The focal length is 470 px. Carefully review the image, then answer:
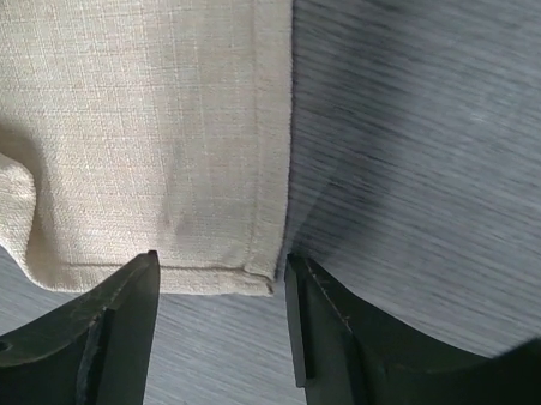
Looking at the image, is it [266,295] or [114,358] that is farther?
[266,295]

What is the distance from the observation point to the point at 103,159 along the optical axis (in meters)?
0.14

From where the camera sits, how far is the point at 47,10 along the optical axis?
124 mm

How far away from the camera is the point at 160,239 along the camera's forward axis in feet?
0.51

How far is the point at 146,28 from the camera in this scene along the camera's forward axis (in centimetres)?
12.2

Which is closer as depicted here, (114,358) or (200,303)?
(114,358)

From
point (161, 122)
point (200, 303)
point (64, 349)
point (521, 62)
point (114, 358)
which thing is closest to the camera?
point (64, 349)

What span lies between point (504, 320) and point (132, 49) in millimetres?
136

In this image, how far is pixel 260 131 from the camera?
131 millimetres

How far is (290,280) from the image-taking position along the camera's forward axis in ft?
0.48

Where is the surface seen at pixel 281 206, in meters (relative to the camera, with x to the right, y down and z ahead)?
(0.003, 0.001, 0.140)

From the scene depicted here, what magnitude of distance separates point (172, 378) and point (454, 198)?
0.432 ft

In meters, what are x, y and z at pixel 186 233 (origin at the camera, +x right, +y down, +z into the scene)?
(-0.028, 0.010, 0.153)

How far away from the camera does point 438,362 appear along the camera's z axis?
67 mm

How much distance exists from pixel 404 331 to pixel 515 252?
0.219ft

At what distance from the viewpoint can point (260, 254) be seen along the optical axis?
0.491 feet

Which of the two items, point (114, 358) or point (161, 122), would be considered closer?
point (114, 358)

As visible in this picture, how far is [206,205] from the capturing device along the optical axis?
0.481ft

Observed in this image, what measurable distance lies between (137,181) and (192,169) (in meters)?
0.02

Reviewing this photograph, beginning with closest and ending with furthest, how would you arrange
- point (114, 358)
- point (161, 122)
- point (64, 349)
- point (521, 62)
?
point (64, 349), point (114, 358), point (521, 62), point (161, 122)

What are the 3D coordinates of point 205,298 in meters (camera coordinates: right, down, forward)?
(-0.023, 0.035, 0.167)

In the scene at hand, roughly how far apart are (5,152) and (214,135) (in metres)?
0.07

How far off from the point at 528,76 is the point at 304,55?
5.2 centimetres
